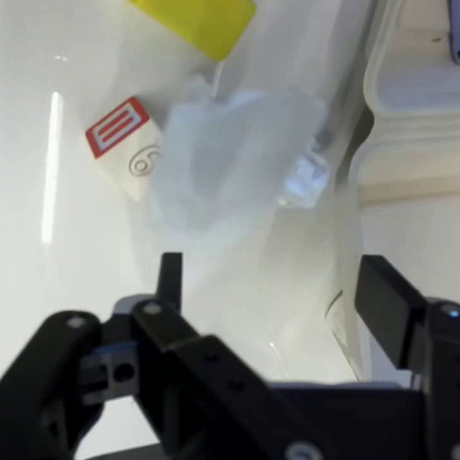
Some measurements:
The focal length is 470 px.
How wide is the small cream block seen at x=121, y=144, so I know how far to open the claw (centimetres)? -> 3.2 cm
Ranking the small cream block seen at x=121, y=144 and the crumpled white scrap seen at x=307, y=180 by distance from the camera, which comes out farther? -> The crumpled white scrap
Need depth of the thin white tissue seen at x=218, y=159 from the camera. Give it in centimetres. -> 24.7 cm
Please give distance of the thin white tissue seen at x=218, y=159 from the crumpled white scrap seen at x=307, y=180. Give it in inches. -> 2.5 in
